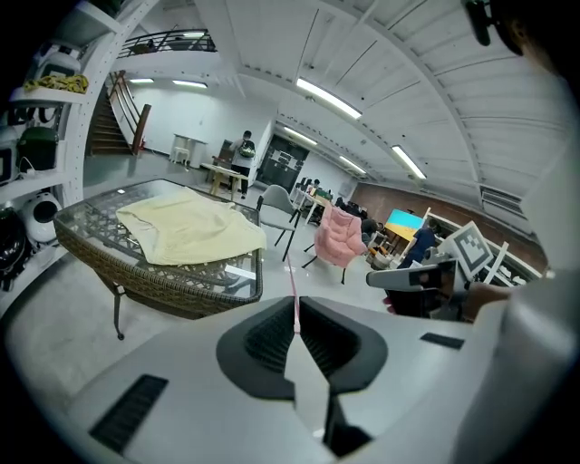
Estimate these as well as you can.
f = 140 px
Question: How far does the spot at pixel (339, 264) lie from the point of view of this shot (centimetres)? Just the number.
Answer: 163.9

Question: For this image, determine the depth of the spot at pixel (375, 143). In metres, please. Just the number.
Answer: 2.645

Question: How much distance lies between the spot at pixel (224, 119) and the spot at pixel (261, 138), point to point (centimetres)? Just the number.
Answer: 124.3

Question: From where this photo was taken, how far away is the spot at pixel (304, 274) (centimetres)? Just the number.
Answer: 160.5

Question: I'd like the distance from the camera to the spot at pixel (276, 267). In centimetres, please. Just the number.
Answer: 149.0

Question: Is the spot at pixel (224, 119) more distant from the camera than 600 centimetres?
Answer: nope

